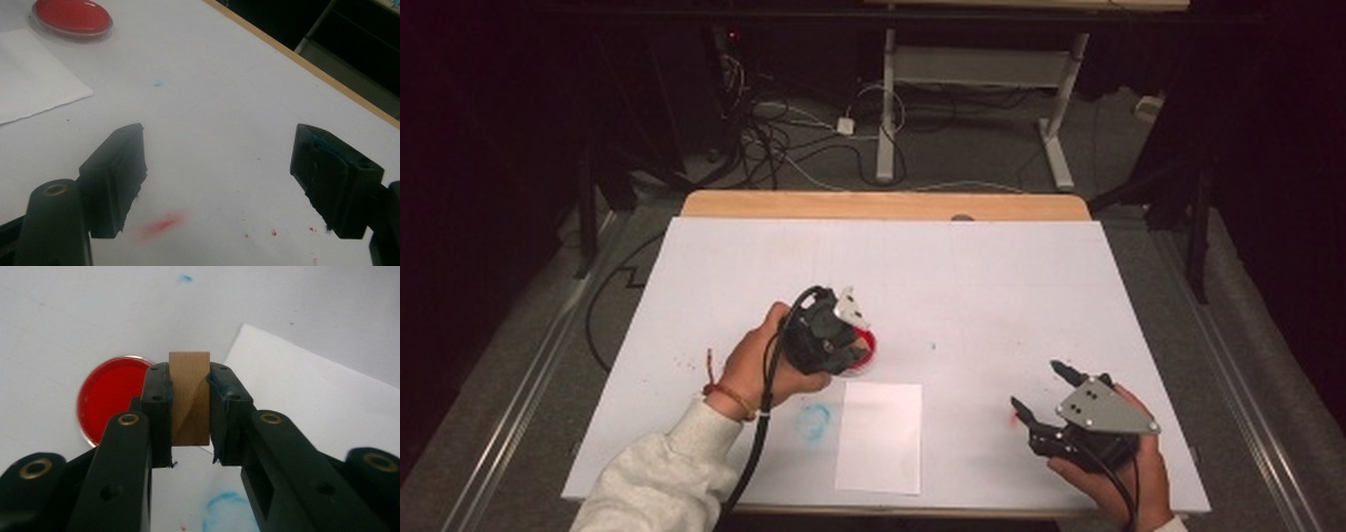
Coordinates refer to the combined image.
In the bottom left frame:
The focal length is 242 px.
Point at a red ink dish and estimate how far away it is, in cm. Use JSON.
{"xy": [111, 398], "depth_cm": 18.9}
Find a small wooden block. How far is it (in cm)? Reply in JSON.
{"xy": [191, 398], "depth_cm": 9.2}
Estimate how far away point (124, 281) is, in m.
0.223
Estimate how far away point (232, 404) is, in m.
0.073
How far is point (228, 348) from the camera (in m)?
0.199
